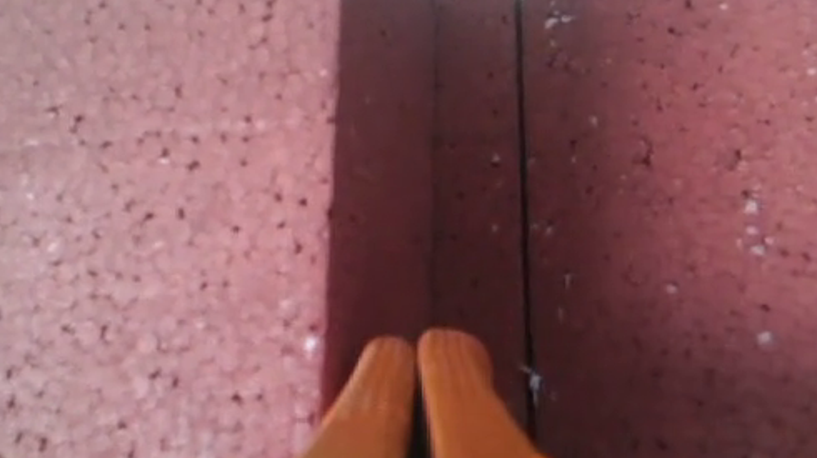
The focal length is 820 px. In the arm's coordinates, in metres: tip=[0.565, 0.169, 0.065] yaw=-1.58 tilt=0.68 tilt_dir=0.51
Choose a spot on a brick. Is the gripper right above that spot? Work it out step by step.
Brick: at (744, 109)
Where the gripper would land: (493, 389)
Offset right in the image ~ 0.048 m
Offset up in the image ~ 0.052 m
Image right, in the arm's axes = (cos(yaw), sin(yaw)) = (cos(-1.58), sin(-1.58)) = (-0.009, -1.000)
Image up, in the arm's axes = (-sin(yaw), cos(yaw)) = (1.000, -0.009)
Move = offset right * image right + offset up * image up = 0.048 * (-0.009, -1.000) + 0.052 * (1.000, -0.009) = (0.052, -0.048) m
New position = tip + move = (0.565, 0.169) + (0.052, -0.048) = (0.617, 0.121) m
Length of the move = sqrt(0.052**2 + (-0.048)**2) = 0.071 m
Lined up (within 0.02 m)? 0.071 >= 0.02, so no
